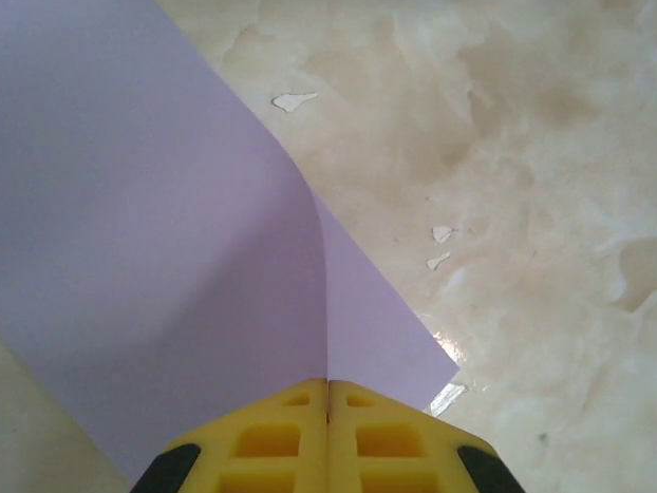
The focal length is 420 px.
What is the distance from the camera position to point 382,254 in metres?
0.147

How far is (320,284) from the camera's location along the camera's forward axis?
0.140m

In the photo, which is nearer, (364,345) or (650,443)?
(364,345)

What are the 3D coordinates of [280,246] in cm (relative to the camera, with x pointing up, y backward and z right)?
(0.0, -13.8, -1.6)

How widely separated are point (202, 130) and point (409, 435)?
0.112m

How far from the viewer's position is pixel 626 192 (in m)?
0.182

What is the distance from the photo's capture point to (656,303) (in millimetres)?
177

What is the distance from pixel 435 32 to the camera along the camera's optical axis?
0.551 feet

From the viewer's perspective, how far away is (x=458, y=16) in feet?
0.565

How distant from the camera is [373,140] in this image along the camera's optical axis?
15.3 centimetres

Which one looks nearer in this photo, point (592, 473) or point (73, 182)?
point (73, 182)

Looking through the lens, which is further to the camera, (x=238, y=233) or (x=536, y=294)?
(x=536, y=294)

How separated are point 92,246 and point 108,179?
0.021 meters

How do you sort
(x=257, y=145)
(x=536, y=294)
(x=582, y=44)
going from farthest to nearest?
1. (x=582, y=44)
2. (x=536, y=294)
3. (x=257, y=145)

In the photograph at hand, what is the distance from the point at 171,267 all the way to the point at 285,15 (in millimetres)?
100

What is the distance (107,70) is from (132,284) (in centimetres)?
7.0

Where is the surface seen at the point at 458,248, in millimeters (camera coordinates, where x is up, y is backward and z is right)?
(-1, -156, 49)

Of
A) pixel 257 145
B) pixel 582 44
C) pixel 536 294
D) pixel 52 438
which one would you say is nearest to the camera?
pixel 52 438

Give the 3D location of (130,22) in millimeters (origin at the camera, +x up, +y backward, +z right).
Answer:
(74, -136, -66)

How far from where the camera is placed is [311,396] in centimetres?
8.2

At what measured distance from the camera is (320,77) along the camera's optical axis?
151mm

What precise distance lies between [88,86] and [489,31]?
156 millimetres

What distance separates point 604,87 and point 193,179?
18.4cm
